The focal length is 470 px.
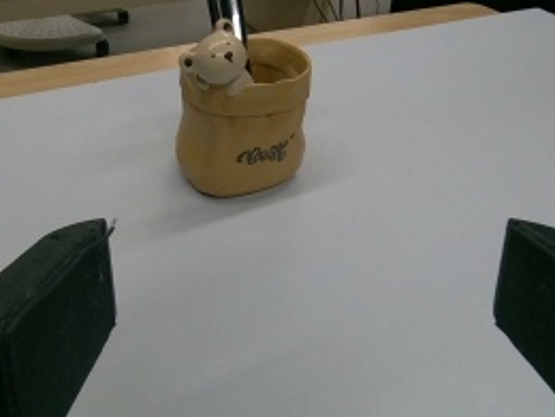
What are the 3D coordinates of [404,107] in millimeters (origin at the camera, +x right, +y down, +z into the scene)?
(110, -87, 409)

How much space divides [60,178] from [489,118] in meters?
0.347

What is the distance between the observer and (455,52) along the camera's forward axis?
20.25 inches

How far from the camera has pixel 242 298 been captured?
239mm

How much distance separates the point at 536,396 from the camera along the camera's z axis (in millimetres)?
212

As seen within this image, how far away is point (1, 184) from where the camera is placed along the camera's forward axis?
291 mm

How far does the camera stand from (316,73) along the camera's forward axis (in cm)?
44.7

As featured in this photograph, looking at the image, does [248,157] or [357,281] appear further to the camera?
[248,157]

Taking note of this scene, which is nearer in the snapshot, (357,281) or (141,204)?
(357,281)

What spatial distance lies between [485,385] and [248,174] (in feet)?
0.553

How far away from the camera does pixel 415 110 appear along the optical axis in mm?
408

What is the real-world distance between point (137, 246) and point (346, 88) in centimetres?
25.6

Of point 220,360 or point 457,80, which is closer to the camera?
point 220,360

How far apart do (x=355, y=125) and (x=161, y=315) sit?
230 millimetres

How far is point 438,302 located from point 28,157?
280 mm

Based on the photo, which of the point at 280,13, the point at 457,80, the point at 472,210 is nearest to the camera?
the point at 472,210

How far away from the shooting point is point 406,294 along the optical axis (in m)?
0.251

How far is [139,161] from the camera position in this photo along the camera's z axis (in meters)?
0.321

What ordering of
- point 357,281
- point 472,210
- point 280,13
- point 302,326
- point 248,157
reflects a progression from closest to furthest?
1. point 302,326
2. point 357,281
3. point 248,157
4. point 472,210
5. point 280,13

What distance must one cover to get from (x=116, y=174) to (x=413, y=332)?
21.0 cm

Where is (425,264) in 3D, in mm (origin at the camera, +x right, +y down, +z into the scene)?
(85, 32, 269)

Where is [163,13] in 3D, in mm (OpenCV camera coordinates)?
(-551, -934, 2217)

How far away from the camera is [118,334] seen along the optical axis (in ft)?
0.712
